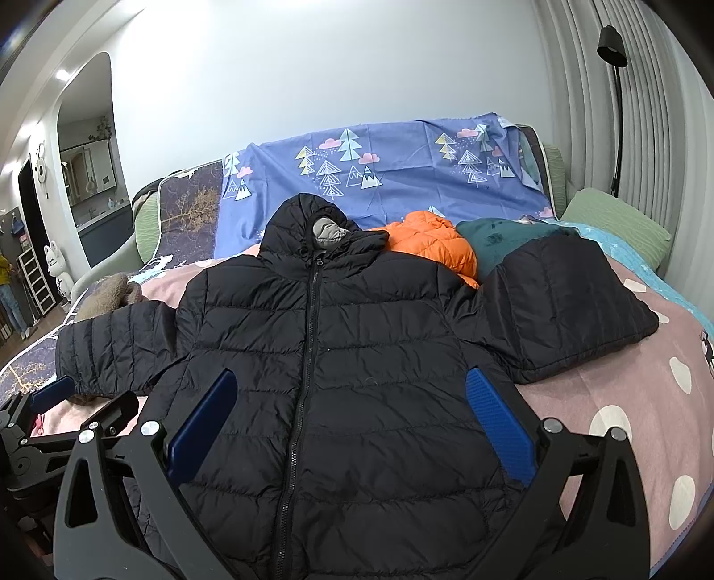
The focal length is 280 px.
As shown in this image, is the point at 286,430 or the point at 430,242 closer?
the point at 286,430

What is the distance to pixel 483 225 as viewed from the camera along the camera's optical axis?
1.526ft

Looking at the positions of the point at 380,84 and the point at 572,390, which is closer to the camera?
the point at 572,390

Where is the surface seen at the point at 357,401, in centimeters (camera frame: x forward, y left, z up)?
(26.9, -0.4, -11.4)

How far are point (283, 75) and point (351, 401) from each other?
1.417m

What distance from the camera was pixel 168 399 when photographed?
0.286 metres

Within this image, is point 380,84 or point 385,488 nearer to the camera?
point 385,488

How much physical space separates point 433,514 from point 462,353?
186 mm

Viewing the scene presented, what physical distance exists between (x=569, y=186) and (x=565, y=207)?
0.429ft

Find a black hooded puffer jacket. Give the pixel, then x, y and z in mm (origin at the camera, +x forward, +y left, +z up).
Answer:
(339, 348), at (354, 18, -75)

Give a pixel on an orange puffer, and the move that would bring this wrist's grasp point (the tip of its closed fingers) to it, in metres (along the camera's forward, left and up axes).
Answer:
[437,246], offset (0.310, -0.139, 0.112)

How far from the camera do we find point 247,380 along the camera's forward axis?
315mm

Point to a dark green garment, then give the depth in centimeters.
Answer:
(504, 237), 38.0 centimeters

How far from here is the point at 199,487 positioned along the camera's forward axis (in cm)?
18.3

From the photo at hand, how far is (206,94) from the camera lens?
1041mm

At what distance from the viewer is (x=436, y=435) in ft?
0.687

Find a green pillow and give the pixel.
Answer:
[620,219]

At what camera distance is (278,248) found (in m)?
0.451

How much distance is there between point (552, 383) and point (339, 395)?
0.248 metres

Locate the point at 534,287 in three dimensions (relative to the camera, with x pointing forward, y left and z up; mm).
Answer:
(276, -214, 4)

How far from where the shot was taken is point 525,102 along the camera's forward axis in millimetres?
972
